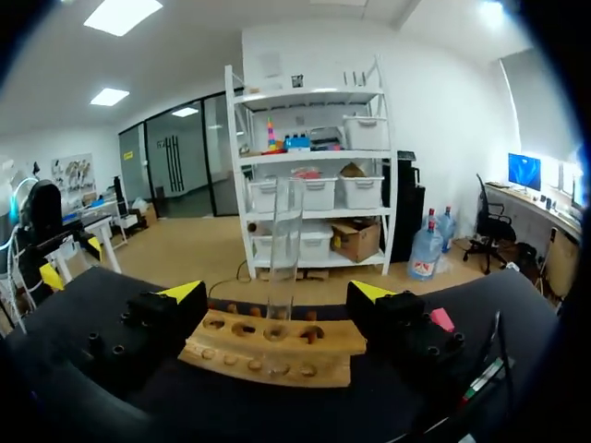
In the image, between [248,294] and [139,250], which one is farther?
[139,250]

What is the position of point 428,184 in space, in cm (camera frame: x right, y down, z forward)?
(152.6, -32.6, 160.9)

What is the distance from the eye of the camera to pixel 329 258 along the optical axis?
1.495 metres

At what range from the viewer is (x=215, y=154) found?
3145mm

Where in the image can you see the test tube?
(283, 250)

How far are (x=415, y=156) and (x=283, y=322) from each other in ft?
6.028

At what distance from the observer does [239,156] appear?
1369 mm

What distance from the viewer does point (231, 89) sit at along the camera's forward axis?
46.78 inches

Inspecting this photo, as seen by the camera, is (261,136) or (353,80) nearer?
(353,80)

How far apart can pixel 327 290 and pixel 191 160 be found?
3175 mm

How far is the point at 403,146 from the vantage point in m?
1.556

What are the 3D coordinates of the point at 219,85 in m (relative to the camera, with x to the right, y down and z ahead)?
(-1.061, -2.168, 2.605)

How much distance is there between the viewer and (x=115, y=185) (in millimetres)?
2710

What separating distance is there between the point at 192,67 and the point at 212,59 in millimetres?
470

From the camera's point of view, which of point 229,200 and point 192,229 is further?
point 229,200

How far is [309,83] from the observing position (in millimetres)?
1516

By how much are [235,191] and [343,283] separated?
2.486 meters

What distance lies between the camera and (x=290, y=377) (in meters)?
0.154
